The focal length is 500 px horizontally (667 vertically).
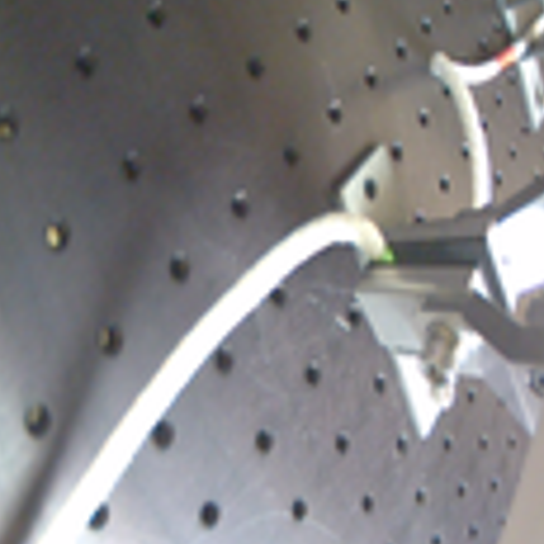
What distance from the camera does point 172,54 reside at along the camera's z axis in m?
0.133

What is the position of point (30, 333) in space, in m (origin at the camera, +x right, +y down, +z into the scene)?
(-0.057, 0.011, 0.109)

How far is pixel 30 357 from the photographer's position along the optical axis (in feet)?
0.355

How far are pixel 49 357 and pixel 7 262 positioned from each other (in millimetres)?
20

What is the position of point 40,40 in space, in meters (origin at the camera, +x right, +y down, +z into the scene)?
(-0.058, -0.044, 0.111)

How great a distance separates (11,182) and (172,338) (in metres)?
0.052

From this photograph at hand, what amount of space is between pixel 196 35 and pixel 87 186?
0.048 metres

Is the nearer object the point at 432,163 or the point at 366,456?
the point at 366,456

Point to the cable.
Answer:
(243, 290)

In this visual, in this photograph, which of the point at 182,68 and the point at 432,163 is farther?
the point at 432,163

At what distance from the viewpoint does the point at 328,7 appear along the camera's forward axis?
0.171 meters

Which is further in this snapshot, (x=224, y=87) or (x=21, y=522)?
(x=224, y=87)

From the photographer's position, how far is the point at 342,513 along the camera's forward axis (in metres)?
0.167

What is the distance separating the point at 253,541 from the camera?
5.68 inches

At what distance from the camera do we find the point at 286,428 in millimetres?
154

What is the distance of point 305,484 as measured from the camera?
15.7 centimetres

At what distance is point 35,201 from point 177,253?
0.040 metres

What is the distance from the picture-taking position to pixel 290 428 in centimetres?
15.5
